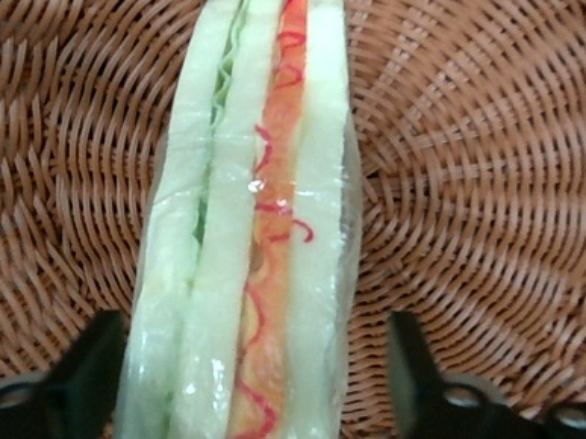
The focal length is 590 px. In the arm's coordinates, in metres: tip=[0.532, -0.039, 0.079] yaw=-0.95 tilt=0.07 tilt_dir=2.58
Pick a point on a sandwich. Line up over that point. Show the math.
Sandwich: at (255, 274)
Going straight down, the gripper lands at: (260, 332)
Error right in the picture ≈ 0.002 m
Error up in the picture ≈ 0.027 m
Picture right, in the arm's axes = (cos(yaw), sin(yaw)) = (cos(-0.95), sin(-0.95)) = (0.582, -0.813)
Picture up, in the arm's axes = (-sin(yaw), cos(yaw)) = (0.813, 0.582)
Move = error right × picture right + error up × picture up = 0.002 × (0.582, -0.813) + 0.027 × (0.813, 0.582) = (0.023, 0.014) m
Goal = tip + move = (0.532, -0.039) + (0.023, 0.014) = (0.555, -0.025) m
Distance to move = √(0.023² + 0.014²) = 0.027 m
Lined up before moving (within 0.02 m)? 0.027 ≥ 0.02, so no
